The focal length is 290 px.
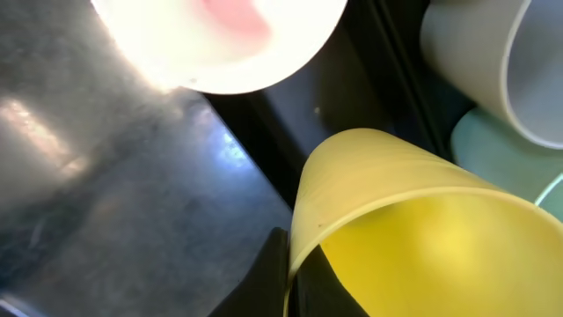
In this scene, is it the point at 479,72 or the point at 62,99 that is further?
the point at 62,99

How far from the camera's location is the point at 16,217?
213mm

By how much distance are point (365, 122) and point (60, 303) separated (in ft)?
0.99

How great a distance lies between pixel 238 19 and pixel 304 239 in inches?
4.85

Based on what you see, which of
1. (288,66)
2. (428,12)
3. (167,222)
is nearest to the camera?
(288,66)

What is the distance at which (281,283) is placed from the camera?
67mm

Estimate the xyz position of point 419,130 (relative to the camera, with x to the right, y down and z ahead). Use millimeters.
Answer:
(93, -18, 184)

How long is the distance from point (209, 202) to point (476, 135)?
0.587 ft

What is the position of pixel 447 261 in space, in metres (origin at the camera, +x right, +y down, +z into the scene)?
(0.077, 0.046, 0.126)

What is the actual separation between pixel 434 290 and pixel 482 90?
89 millimetres

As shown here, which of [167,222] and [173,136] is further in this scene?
[167,222]

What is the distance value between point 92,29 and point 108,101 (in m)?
0.04

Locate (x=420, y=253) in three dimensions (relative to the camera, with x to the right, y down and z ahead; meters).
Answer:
(0.070, 0.045, 0.136)

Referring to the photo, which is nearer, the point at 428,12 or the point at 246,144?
the point at 428,12

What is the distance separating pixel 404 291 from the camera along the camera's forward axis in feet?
0.42

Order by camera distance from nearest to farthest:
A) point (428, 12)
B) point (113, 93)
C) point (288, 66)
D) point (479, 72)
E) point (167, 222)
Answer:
point (288, 66)
point (479, 72)
point (428, 12)
point (113, 93)
point (167, 222)

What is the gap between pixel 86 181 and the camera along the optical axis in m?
0.20

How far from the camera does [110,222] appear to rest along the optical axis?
0.22 metres

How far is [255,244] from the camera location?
0.757 feet

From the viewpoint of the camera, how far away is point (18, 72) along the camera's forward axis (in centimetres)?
16.9

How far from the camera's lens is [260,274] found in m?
0.07

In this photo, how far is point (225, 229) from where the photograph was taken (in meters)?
0.22

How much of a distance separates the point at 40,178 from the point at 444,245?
254 millimetres
